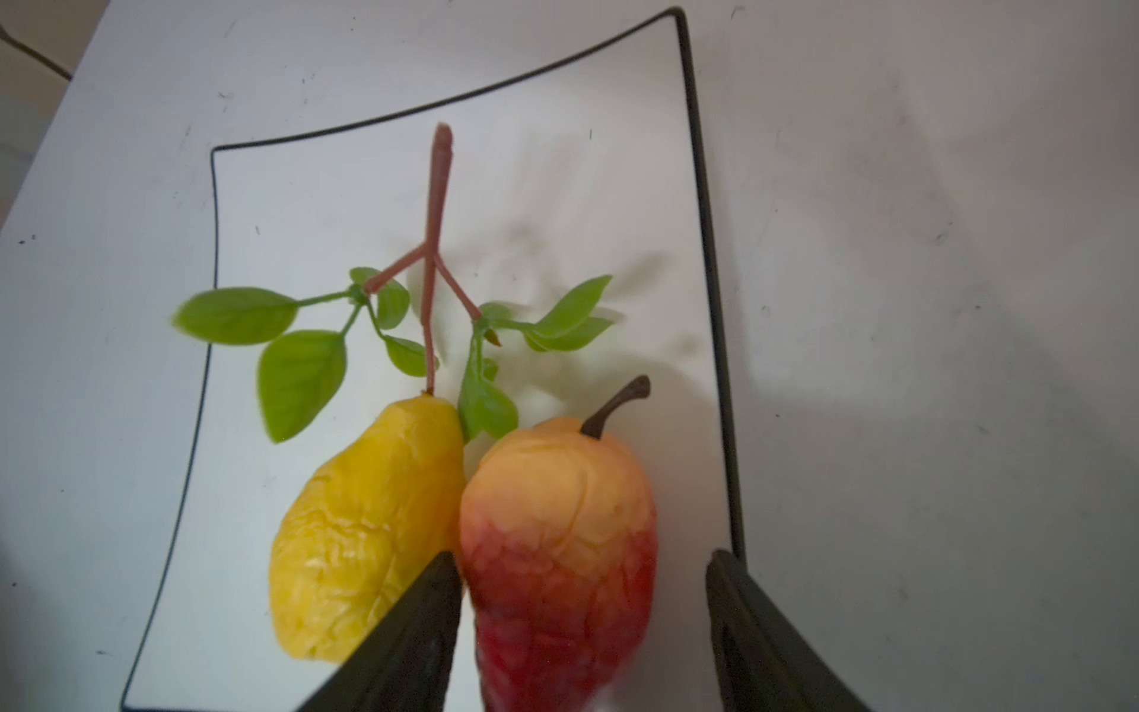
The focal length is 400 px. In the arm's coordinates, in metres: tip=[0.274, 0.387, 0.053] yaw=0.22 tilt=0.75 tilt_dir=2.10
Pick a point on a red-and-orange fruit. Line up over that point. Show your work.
Red-and-orange fruit: pixel (555, 536)
Where the gripper would land: (577, 575)
Gap right in the picture ≈ -0.001 m
Gap up in the picture ≈ 0.011 m
Picture right, in the arm's axes = (cos(yaw), sin(yaw)) = (cos(0.22), sin(0.22)) = (0.976, 0.218)
Picture up, in the arm's axes = (-sin(yaw), cos(yaw)) = (-0.218, 0.976)
Move = gap right × picture right + gap up × picture up = -0.001 × (0.976, 0.218) + 0.011 × (-0.218, 0.976) = (-0.003, 0.011) m
New position = tip + move = (0.274, 0.387) + (-0.003, 0.011) = (0.271, 0.398) m
Distance to move = √((-0.003)² + 0.011²) = 0.011 m
Lined up to begin with (within 0.02 m)? 0.011 < 0.02, so yes
